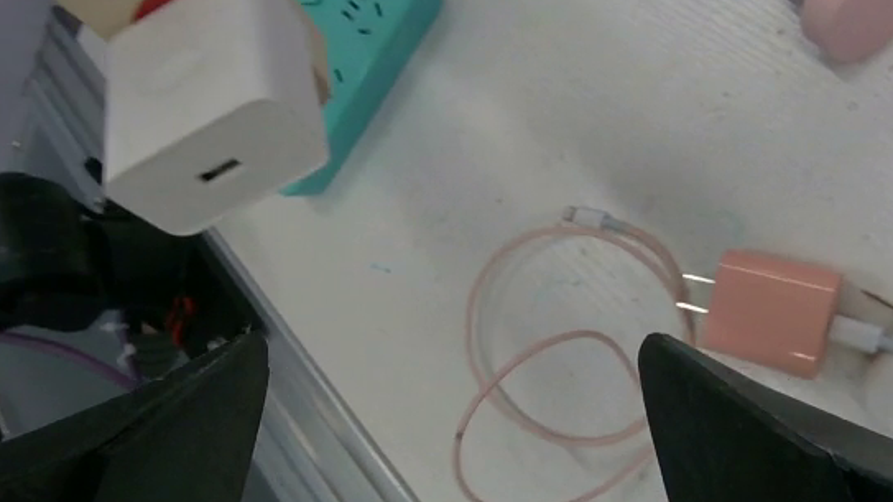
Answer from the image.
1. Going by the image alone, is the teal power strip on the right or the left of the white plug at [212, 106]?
right
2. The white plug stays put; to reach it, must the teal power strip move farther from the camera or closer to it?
closer
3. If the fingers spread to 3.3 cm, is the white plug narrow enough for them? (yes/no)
no
